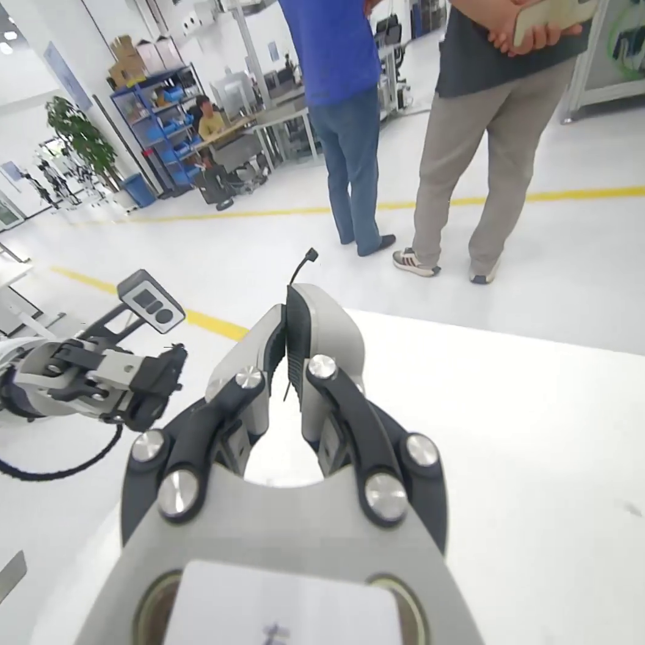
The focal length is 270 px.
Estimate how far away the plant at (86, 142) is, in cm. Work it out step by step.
Actual size ≈ 53.5 cm
Endpoints: (76, 153), (99, 130)
Size in pixels = √((99 − 76)² + (153 − 130)²) = 33 px
Distance = focal length × actual size / size in pixels = 270 × 53.5 / 33 = 437.7 cm
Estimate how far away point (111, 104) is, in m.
4.196
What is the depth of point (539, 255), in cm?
133.2
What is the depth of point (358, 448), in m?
0.065
